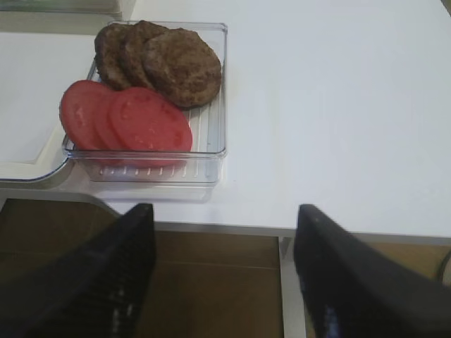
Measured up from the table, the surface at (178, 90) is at 3.6 cm.
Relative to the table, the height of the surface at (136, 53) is 5.5 cm.
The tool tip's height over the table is 15.9 cm.
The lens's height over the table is 27.2 cm.
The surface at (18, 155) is 0.0 cm above the table.
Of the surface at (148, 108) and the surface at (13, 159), the surface at (148, 108) is higher.
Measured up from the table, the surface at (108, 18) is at 1.9 cm.
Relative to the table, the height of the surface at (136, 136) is 3.9 cm.
